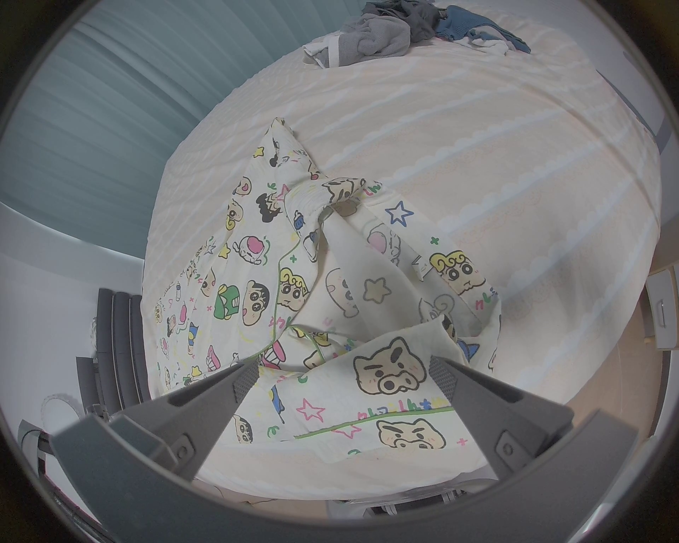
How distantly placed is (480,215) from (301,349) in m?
0.210

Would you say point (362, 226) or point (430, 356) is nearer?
point (430, 356)

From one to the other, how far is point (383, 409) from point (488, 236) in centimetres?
16.8

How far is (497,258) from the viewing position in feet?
0.422

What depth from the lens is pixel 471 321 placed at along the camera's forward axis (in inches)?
4.93

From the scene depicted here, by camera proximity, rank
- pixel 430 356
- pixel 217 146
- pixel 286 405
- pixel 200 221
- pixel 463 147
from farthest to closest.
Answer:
pixel 217 146 → pixel 200 221 → pixel 463 147 → pixel 286 405 → pixel 430 356

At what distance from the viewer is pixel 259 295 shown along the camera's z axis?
20.3cm

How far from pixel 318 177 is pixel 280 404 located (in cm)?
22.9

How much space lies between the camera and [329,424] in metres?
0.123

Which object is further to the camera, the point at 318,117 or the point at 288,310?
the point at 318,117

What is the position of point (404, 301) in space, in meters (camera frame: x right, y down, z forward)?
(0.049, 0.022, 0.133)

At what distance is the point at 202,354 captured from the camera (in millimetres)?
215

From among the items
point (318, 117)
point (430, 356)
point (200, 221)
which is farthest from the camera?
point (200, 221)

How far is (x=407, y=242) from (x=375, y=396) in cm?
12.8

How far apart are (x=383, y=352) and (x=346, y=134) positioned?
27.1 centimetres

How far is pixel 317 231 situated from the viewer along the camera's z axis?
0.155 meters

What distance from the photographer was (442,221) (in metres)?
0.154

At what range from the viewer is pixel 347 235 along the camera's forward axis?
0.492 feet

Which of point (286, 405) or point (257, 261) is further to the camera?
point (257, 261)

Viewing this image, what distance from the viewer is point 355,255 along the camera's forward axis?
0.146 meters

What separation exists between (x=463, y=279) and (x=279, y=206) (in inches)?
8.92

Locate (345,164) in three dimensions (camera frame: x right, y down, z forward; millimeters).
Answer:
(8, -135, 209)

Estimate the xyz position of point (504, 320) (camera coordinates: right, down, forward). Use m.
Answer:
(0.137, 0.040, 0.116)
